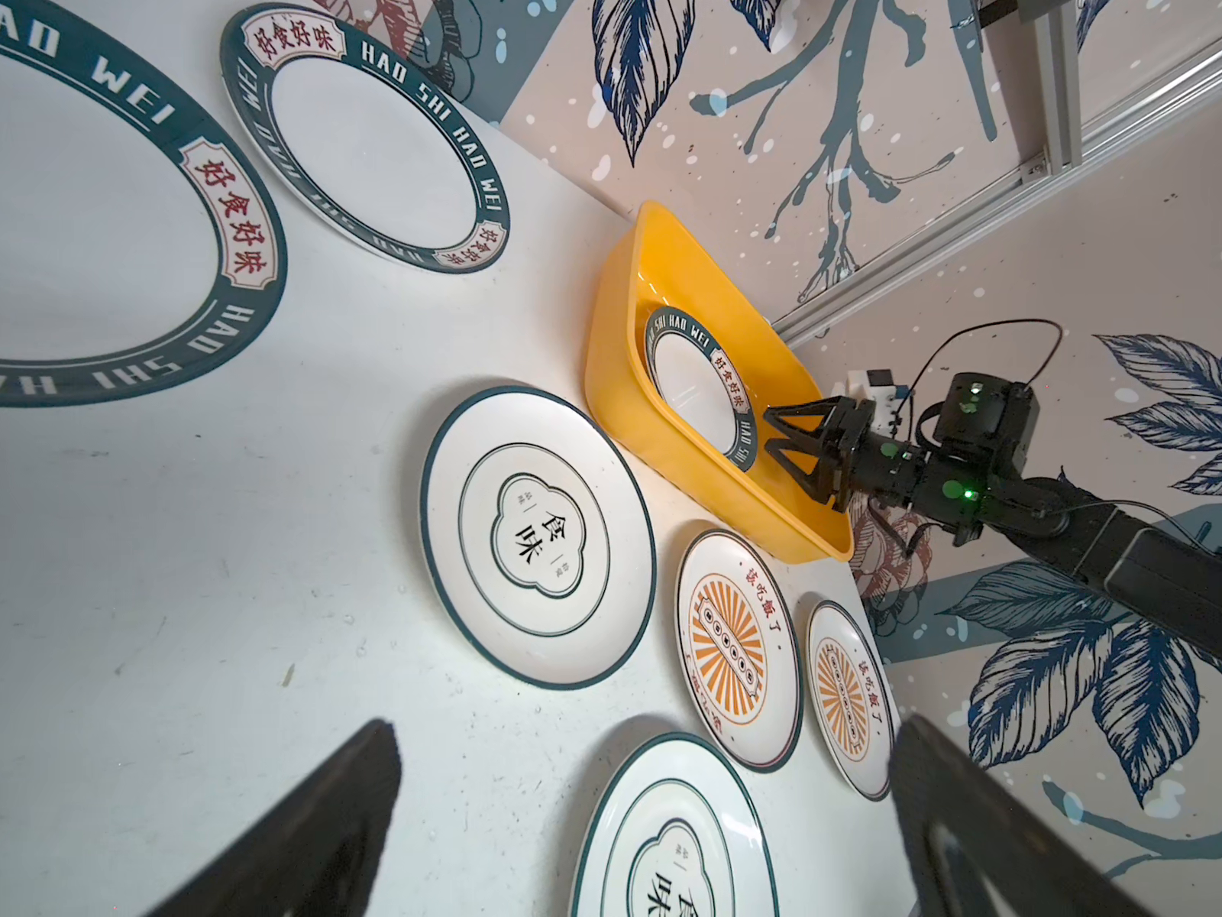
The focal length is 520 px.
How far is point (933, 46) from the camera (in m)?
0.518
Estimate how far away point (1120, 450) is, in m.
0.587
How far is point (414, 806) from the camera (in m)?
0.225
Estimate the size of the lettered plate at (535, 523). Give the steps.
True size ≈ 17.6 cm
Edge pixels: (480, 394), (594, 681)
Apparent size = √((594 − 480)² + (681 − 394)²) = 309 px
